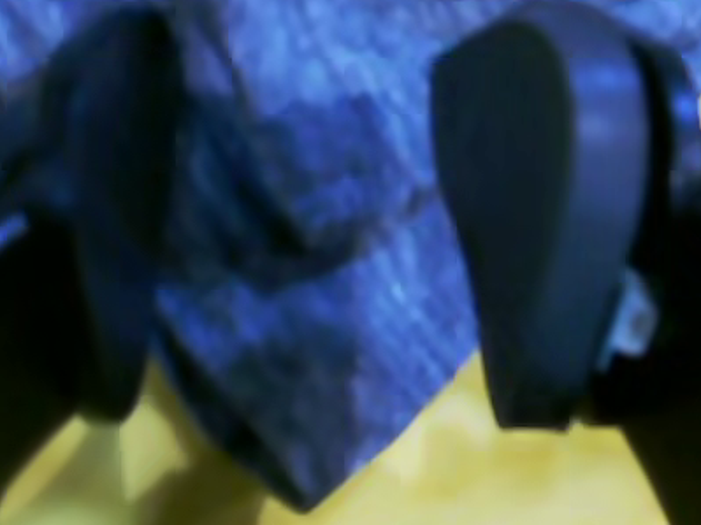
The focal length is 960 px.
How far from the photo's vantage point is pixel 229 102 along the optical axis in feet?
0.44

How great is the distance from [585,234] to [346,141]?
65 millimetres

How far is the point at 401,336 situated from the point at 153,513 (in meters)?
0.05

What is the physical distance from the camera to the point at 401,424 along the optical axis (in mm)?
162

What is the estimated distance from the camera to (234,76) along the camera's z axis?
132 millimetres

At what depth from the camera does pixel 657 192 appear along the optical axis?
3.26 inches

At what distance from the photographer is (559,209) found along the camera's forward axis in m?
0.08

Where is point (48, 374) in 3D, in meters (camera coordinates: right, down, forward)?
(-0.030, 0.011, 0.099)

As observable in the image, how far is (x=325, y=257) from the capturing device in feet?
0.49

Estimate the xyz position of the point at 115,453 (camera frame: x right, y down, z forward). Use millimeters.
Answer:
(-37, 29, 155)

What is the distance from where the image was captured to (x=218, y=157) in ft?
0.46

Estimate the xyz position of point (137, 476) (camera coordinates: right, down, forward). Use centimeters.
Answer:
(-3.4, 3.3, 15.8)

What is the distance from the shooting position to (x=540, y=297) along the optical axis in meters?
0.09

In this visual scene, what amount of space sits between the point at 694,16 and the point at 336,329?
0.09 m

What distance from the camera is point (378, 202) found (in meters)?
0.15
